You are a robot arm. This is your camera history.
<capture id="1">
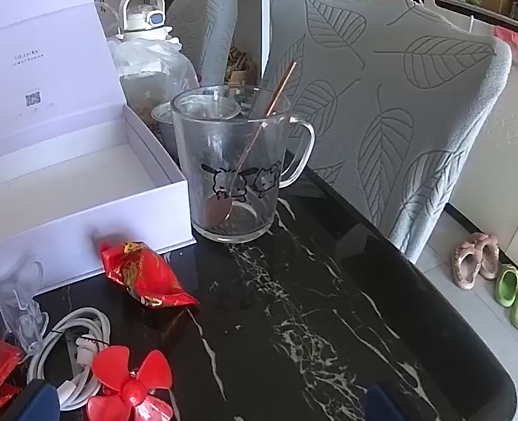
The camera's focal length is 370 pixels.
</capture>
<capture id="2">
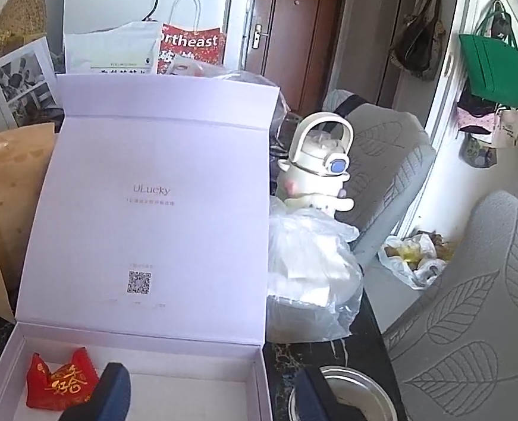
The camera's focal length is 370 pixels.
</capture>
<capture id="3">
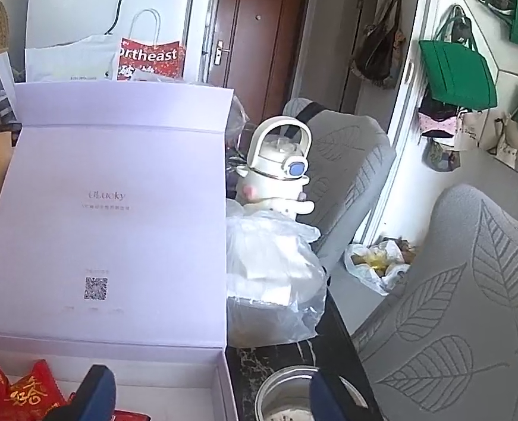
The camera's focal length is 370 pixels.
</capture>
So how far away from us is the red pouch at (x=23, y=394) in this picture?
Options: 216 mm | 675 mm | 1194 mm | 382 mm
216 mm
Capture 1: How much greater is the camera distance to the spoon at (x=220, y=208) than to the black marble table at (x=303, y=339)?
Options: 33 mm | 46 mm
46 mm
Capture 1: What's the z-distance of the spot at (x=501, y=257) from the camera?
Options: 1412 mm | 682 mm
1412 mm
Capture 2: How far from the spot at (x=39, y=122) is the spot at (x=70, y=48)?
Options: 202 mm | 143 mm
143 mm
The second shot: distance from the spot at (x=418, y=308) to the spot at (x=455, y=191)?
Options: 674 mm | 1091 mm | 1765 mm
1765 mm
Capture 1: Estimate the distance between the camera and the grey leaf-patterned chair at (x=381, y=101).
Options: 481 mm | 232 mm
481 mm
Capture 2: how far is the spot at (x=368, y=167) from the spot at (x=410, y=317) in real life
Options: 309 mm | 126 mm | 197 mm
309 mm
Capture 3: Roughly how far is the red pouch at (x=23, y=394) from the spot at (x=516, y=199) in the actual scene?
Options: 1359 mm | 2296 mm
2296 mm
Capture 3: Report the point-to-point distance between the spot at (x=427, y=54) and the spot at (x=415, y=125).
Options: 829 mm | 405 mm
405 mm
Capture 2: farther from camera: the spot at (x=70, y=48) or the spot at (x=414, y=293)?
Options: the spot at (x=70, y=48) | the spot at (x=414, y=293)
the spot at (x=414, y=293)
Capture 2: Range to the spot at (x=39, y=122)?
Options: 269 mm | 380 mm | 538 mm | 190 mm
538 mm
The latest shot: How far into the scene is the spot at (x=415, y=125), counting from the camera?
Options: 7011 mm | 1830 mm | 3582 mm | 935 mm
1830 mm
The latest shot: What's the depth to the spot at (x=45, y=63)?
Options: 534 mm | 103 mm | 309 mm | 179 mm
534 mm
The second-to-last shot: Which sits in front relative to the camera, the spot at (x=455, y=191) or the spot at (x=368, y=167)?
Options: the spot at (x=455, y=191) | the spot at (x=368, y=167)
the spot at (x=368, y=167)
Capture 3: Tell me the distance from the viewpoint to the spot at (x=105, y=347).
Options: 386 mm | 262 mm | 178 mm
262 mm
